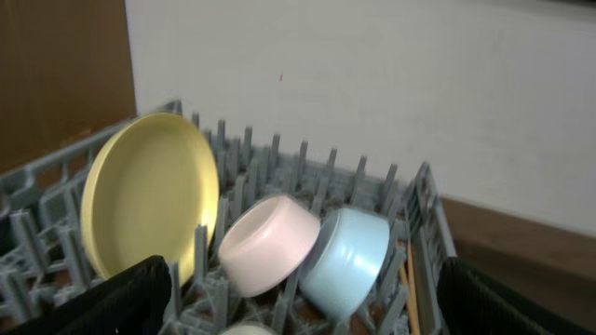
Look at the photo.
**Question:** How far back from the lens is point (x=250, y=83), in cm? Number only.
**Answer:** 63

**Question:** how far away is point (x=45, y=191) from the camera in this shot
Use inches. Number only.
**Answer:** 14

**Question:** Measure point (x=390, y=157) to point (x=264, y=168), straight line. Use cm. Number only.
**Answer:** 27

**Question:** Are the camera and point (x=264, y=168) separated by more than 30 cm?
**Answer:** yes

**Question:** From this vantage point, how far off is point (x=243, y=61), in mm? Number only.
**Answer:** 618

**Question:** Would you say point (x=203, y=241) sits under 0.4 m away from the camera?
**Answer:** yes

